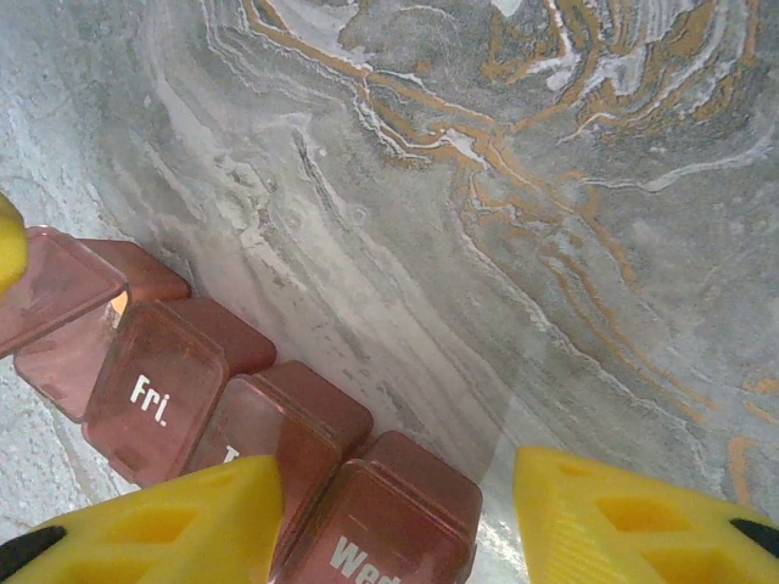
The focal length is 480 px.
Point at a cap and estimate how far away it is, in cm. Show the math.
Pixel: (174, 353)
Opposite edges: (102, 452), (223, 308)
Size in pixels = sqrt((223 - 102)**2 + (452 - 308)**2) = 188 px
True size ~ 4.2 cm
Distance from the camera = focal length * true size / size in pixels = 480 * 4.2 / 188 = 10.7 cm
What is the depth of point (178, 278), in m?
0.123
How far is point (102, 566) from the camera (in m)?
0.059
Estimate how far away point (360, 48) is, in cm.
10.4
